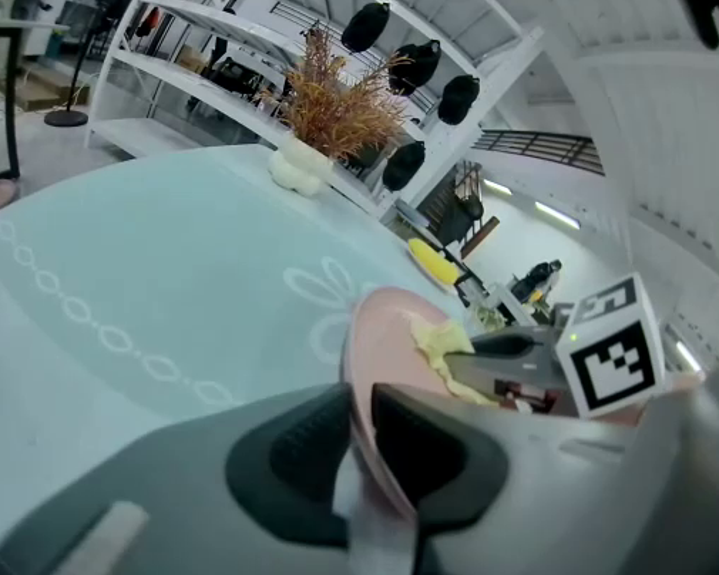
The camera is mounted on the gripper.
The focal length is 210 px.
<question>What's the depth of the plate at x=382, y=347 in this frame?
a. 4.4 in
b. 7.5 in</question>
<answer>b</answer>
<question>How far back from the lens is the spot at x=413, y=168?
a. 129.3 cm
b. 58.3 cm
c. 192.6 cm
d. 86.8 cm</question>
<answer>d</answer>
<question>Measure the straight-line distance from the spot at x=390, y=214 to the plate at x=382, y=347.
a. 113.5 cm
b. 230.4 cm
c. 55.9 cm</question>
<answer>a</answer>
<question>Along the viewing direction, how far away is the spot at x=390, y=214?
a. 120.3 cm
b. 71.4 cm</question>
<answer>a</answer>
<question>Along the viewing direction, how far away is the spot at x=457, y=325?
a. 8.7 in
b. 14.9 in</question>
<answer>a</answer>
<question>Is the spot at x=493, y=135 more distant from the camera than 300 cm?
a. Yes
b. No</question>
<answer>a</answer>
